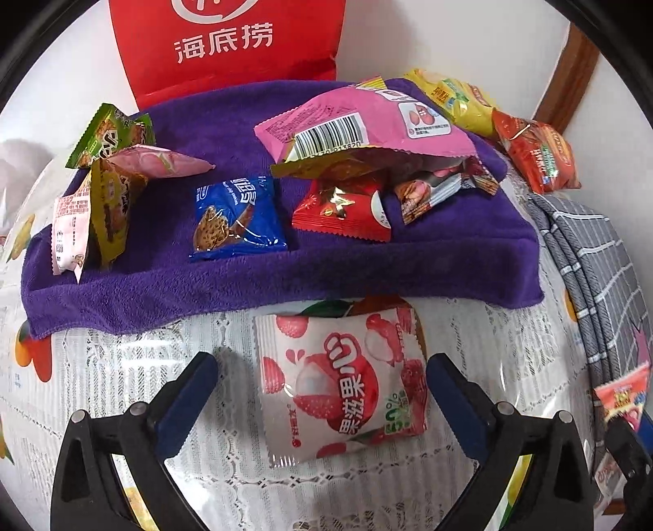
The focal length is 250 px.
I want to know how far the blue cookie packet @ [237, 219] is from the purple towel @ [245, 282]. A rough figure will do. Spell it out. forty-seven millimetres
Measure how far the lychee gummy packet @ [341, 386] and pixel [395, 371] are from each other. A rough figure will do. Spell it out. twenty-four millimetres
Find the distance between the lychee gummy packet @ [341, 386] and the camera. A rough figure will do. Spell it out. ninety-seven millimetres
Estimate the distance between the camera and the blue cookie packet @ [237, 219]. A rough figure will do. Spell it out. one hundred twenty-four millimetres
What's the range from the camera to the purple towel @ [245, 282]? A rough figure will do. Spell it out. ninety-five millimetres
